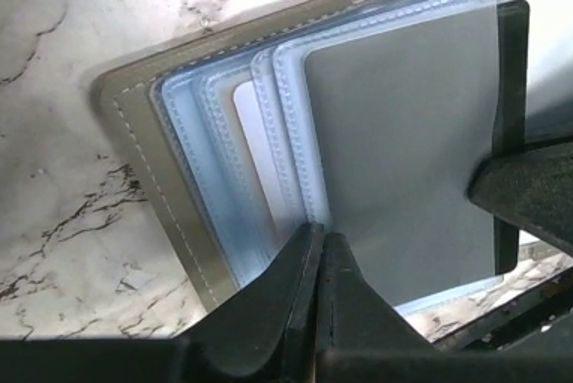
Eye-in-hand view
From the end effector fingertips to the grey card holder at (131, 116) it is 5.5 cm.
